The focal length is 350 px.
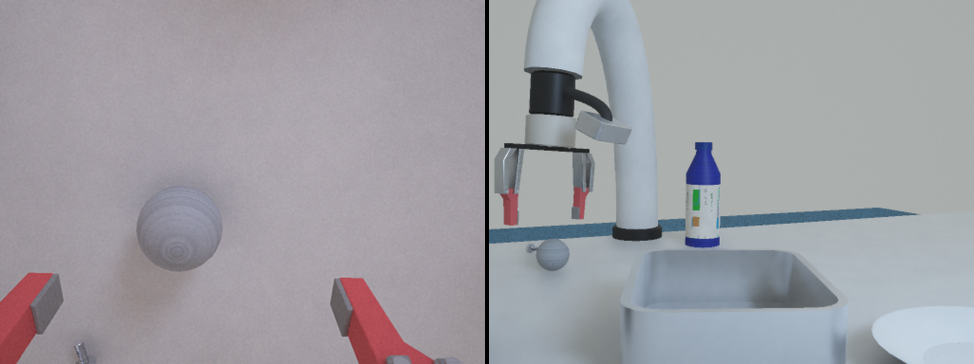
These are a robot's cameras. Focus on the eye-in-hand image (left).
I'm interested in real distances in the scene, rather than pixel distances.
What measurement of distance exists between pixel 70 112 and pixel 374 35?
15.3 cm

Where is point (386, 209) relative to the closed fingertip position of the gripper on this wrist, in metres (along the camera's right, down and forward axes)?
(0.103, -0.026, 0.073)

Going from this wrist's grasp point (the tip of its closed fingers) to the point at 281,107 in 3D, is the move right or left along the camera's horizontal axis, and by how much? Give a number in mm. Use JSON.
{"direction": "right", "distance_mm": 37}

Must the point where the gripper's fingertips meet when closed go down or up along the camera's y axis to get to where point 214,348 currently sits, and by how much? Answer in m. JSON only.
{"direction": "down", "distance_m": 0.073}

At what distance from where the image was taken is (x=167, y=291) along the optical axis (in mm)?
220

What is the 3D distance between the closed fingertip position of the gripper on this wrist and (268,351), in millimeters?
138

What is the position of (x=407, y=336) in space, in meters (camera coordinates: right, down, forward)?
(0.119, 0.111, 0.254)

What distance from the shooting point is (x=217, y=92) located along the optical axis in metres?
0.175

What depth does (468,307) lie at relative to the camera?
248 mm

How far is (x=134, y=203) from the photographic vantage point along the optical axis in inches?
7.66

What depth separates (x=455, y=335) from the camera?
25.8 centimetres

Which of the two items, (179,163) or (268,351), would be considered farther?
(268,351)

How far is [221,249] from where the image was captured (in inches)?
8.31

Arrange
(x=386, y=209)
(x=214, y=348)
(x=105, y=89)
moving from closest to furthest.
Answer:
(x=105, y=89) → (x=386, y=209) → (x=214, y=348)

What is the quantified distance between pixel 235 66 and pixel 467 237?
0.180 meters

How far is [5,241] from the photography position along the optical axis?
0.645ft

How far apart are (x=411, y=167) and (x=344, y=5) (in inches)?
3.76

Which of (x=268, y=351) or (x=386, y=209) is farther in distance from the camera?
(x=268, y=351)

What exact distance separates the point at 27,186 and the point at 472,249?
0.268m

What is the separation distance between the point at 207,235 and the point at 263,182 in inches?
1.95

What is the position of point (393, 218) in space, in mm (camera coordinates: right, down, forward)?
(91, 22, 213)

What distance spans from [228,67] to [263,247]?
0.349 ft

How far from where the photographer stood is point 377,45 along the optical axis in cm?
17.3

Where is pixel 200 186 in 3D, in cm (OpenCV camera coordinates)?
(-2.3, 0.3, 19.4)

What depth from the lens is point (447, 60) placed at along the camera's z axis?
0.179 m

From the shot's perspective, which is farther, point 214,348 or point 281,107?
point 214,348

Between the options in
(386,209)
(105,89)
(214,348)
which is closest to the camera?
(105,89)
